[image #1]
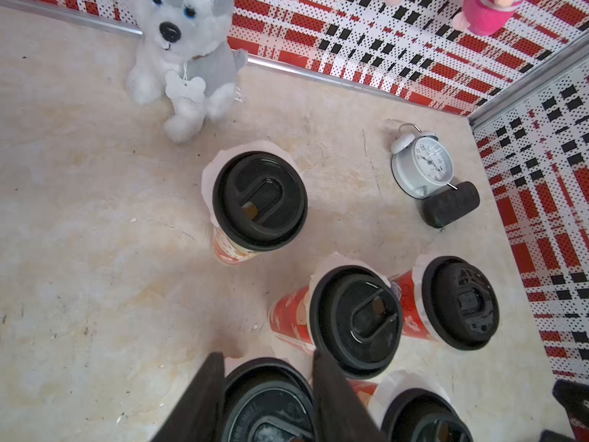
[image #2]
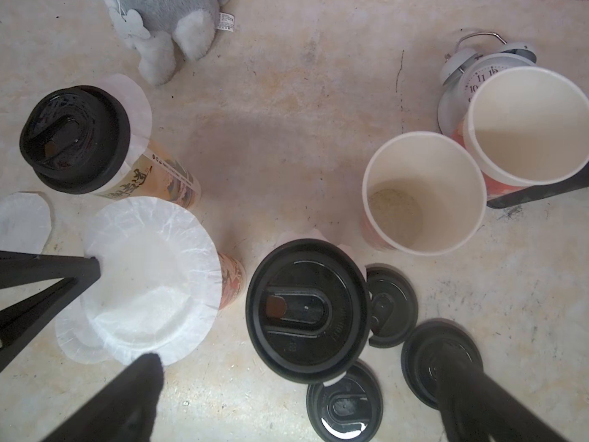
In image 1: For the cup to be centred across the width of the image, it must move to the left.
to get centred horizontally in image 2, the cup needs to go left.
